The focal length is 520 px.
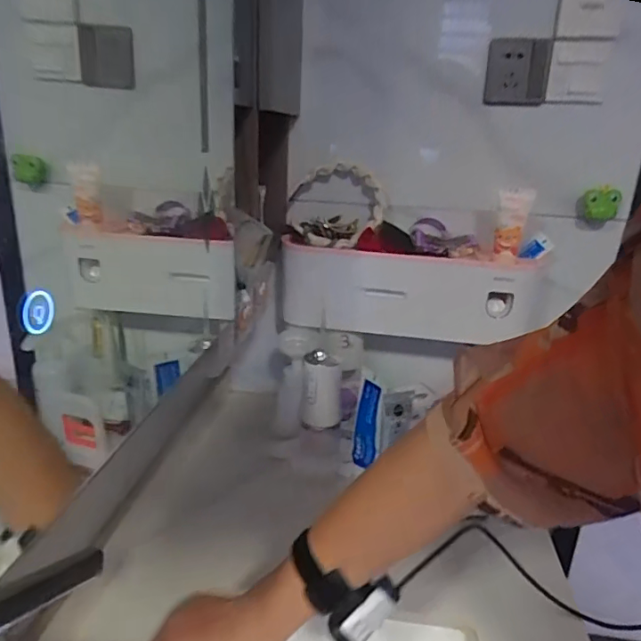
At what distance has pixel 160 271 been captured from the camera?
0.851m

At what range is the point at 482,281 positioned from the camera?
78.9cm

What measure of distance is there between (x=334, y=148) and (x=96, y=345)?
25.70 inches

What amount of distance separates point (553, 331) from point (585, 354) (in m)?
0.032

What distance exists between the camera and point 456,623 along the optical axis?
1.864ft

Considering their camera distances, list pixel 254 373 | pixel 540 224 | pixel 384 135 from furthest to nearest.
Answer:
pixel 384 135 > pixel 254 373 > pixel 540 224

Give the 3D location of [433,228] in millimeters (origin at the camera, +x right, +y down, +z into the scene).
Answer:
(188, -154, 875)

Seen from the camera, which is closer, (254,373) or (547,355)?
(547,355)

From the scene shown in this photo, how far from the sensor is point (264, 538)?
0.662 metres

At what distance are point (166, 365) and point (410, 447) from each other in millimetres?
447

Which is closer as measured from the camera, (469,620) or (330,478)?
(469,620)

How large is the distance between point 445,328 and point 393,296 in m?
0.095

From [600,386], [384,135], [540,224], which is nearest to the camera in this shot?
[600,386]

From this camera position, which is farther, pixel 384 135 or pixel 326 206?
pixel 384 135

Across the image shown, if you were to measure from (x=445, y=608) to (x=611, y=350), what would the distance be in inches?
16.60

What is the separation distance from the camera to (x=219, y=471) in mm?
753

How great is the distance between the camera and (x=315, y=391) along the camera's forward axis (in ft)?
2.288

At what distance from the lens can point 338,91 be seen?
42.40 inches

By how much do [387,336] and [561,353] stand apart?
0.536 metres

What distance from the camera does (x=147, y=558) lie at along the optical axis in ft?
1.998

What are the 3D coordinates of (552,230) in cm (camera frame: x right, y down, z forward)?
(37.3, -14.5, 84.2)

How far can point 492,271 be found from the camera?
0.783 meters

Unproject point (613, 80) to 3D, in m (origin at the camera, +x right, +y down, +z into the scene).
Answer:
(0.422, -0.345, 0.753)
